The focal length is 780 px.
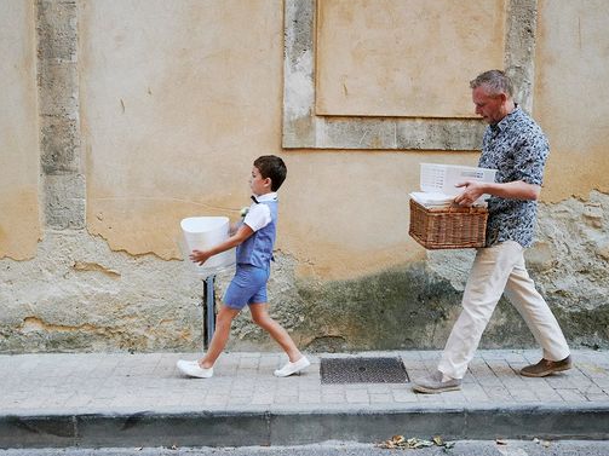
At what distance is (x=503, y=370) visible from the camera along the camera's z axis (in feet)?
17.9

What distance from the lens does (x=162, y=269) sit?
235 inches

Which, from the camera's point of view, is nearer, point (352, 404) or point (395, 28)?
point (352, 404)

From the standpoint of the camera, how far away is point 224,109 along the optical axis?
5827 millimetres

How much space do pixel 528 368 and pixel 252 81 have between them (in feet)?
9.35

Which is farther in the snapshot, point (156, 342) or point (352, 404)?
point (156, 342)

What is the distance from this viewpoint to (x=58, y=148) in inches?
229

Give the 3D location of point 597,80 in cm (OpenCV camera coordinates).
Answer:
(218, -110, 586)

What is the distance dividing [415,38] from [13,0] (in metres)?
2.98

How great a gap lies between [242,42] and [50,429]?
119 inches

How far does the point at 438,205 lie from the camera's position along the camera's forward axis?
471 cm

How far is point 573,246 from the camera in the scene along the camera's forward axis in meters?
5.98

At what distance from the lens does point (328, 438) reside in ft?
15.3

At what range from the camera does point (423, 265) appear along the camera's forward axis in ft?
19.6

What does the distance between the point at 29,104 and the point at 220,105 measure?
1.43 metres

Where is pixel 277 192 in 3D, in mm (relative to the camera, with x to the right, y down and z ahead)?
(-203, -267, 5913)

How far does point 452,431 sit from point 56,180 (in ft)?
11.1

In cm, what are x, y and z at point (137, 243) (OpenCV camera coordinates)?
(-128, 12, 593)

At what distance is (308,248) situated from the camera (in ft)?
19.5

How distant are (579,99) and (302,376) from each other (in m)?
2.92

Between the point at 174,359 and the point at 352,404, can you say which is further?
the point at 174,359
